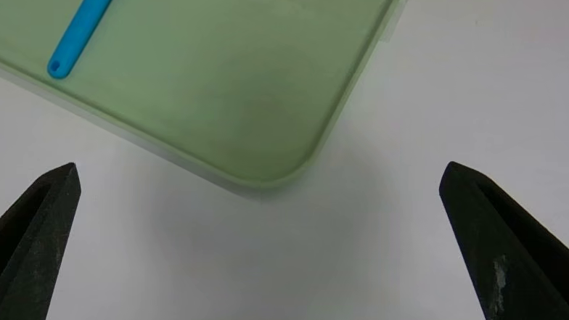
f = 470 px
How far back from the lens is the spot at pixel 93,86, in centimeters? 27.1 centimeters
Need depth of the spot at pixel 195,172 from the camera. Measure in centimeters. 25.5 centimeters
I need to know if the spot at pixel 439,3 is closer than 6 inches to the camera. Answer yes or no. No
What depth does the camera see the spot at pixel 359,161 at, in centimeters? 25.4 centimeters
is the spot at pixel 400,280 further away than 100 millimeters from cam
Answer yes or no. Yes
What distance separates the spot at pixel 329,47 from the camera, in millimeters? 272 millimeters
